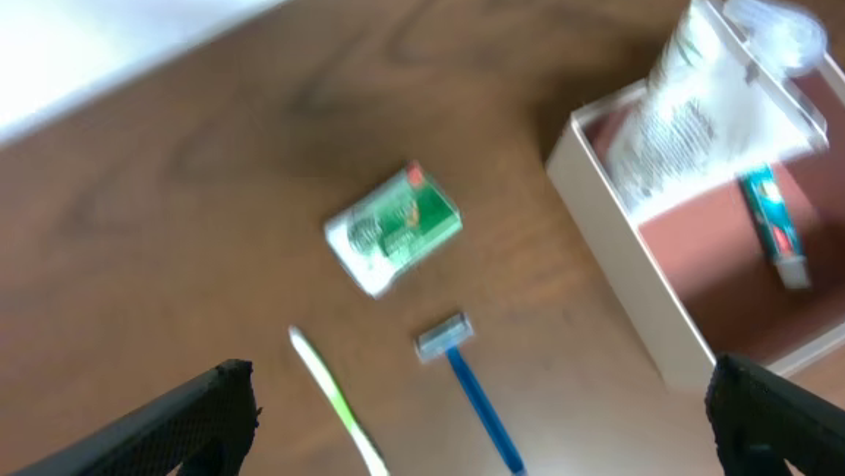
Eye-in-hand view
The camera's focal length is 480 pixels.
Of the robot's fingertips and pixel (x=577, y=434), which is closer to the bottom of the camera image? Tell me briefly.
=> Pixel (x=577, y=434) is nearer the bottom of the camera image than the robot's fingertips.
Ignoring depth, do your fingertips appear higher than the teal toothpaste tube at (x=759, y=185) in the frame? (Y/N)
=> N.
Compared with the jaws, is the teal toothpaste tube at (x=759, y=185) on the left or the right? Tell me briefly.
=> Pretty sure it's right.
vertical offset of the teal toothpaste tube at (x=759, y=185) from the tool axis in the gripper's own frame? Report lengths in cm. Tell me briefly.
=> It's 7.5 cm down in the gripper's frame.
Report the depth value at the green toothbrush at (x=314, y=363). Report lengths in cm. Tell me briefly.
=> 34.3 cm from the camera.
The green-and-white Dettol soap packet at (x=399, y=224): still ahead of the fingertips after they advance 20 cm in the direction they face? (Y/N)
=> Y
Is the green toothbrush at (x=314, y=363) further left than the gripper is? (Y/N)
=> Y
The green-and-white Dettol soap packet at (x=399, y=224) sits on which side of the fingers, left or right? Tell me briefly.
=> Left, as far as I can tell.
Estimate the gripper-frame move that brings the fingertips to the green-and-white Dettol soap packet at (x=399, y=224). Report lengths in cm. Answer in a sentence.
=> It's 5.3 cm left, 8.8 cm down and 23.8 cm forward in the gripper's frame.
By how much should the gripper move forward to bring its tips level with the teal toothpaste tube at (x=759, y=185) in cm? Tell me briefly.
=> 28.3 cm.
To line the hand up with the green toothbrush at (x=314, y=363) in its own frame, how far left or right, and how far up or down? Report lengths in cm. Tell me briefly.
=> Move 11.4 cm left and 17.7 cm down.
